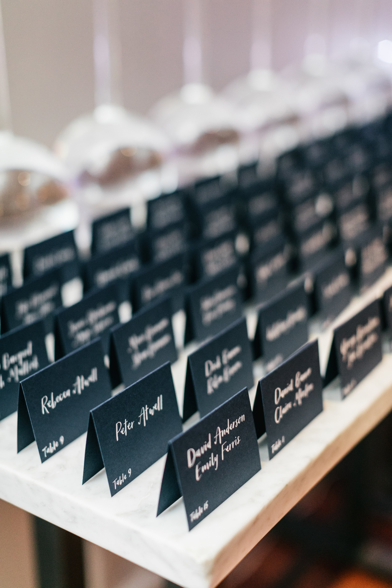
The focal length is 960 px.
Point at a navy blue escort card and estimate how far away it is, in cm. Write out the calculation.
Pixel: (211, 460)
Endpoints: (157, 515), (248, 395)
Apparent size = sqrt((248 - 157)^2 + (515 - 395)^2) = 151 px
Actual size ≈ 9.8 cm
Distance from the camera = focal length * actual size / apparent size = 960 * 9.8 / 151 = 62.3 cm
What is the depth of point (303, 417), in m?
0.72
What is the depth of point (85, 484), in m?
0.66
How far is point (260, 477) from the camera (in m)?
0.67
